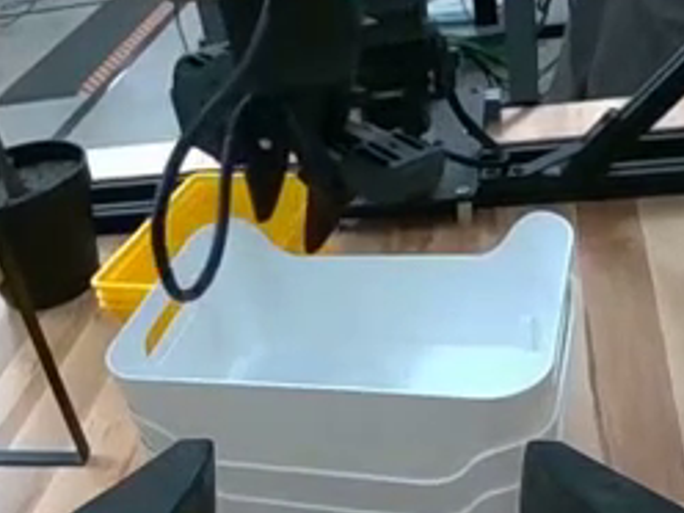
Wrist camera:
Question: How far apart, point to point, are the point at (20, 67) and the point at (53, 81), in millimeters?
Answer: 407 mm.

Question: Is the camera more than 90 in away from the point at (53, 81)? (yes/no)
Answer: Yes.

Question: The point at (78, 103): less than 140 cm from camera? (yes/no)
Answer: No.

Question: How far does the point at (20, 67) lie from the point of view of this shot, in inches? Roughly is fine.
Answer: 162 in.

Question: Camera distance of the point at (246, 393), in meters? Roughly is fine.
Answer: 0.36 m.

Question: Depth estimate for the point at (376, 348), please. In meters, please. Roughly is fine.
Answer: 0.49 m.

